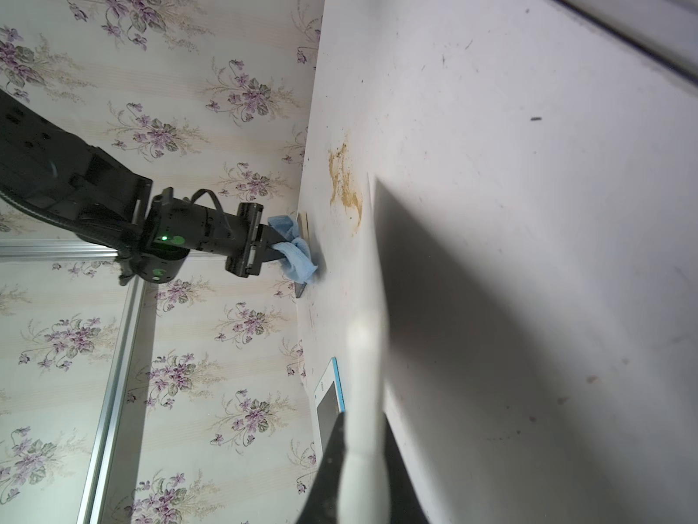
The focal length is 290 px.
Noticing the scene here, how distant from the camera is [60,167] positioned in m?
0.304

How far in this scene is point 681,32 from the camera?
0.244 ft

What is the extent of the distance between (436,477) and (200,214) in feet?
1.232

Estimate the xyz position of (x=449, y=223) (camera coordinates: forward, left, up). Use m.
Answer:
(0.171, -0.060, 0.021)

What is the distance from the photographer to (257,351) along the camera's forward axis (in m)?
0.772

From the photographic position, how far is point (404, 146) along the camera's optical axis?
219mm

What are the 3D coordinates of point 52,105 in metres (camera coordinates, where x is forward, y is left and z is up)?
(0.557, 0.538, 0.267)

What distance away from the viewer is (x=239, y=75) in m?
0.572

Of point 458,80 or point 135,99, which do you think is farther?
point 135,99

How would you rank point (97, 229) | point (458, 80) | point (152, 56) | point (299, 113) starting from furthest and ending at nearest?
point (299, 113), point (152, 56), point (97, 229), point (458, 80)

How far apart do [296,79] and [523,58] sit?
569 mm

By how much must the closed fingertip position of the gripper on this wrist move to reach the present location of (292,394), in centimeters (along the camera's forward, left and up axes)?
(63.4, 14.0, -25.2)

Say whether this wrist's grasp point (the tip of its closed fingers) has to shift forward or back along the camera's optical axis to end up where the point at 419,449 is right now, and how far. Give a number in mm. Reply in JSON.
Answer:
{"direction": "forward", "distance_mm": 116}

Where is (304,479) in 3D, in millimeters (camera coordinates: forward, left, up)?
(634, 93, -432)

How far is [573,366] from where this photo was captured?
0.106 metres

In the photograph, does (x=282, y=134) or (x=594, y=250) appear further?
(x=282, y=134)

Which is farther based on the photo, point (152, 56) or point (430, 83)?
point (152, 56)

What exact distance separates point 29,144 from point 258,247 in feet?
0.790

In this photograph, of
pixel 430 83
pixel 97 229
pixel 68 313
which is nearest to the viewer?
pixel 430 83

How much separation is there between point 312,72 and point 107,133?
0.427 m

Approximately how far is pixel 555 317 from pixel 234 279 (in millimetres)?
862

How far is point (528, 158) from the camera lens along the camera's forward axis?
0.119 meters

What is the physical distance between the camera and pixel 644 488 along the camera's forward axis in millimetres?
87

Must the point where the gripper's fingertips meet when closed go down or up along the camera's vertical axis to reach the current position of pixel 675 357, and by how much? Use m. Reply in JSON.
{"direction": "up", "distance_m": 0.024}

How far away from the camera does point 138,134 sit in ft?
2.050

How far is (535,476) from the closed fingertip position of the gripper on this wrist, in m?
0.088

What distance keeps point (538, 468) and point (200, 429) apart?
2.347ft
